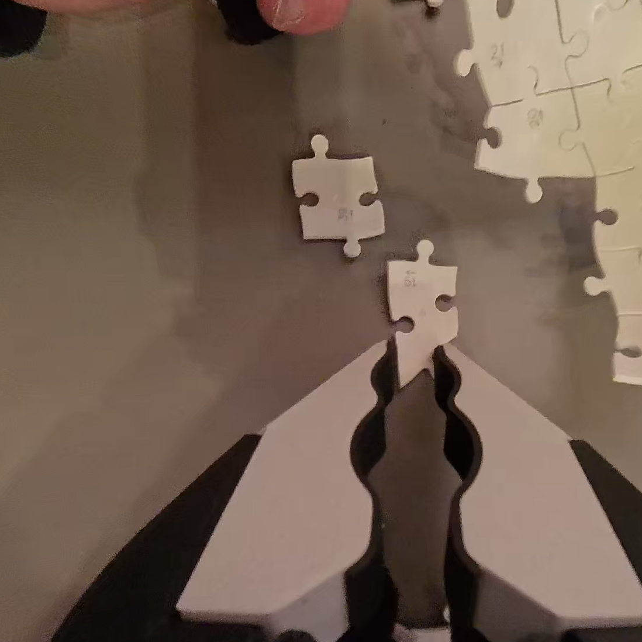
Operator: Report the depth value at the surface at column 263, row 520. [inches] No need to be exact.
Robot: 3
Operator: the depth at the surface at column 639, row 238, in inches? No need to be exact.
Robot: 5
Operator: If I'm looking through this camera, how far away is the surface at column 415, row 130, in inches? No need to be exact.
Robot: 7
Operator: Tell me how far into the scene the surface at column 192, row 427 sits, measured from the camera. [inches] No need to be exact.
Robot: 6
Operator: Between the surface at column 23, row 534 and the surface at column 154, row 637, which is at greater depth?
Robot: surface at column 23, row 534
Operator: Work out how far the surface at column 359, row 513 is from the camera's viewpoint. [inches] No need to be exact.
Robot: 3
Operator: Distance, the surface at column 263, row 520 to the surface at column 23, row 534, in inches? No need to be exact.
Robot: 4
